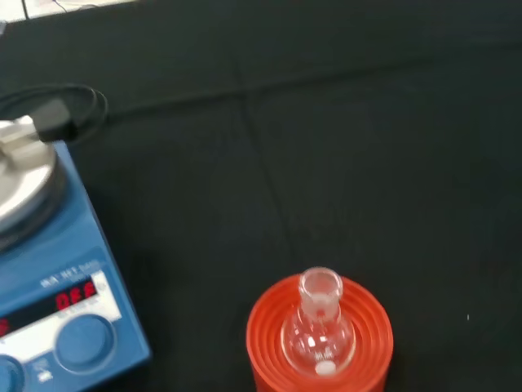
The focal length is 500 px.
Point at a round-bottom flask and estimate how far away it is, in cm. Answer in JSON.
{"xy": [318, 334], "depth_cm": 31.0}
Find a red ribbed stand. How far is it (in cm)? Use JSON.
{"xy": [364, 373], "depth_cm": 30.9}
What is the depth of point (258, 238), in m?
0.450
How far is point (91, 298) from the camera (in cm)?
36.7
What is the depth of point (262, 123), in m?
0.571
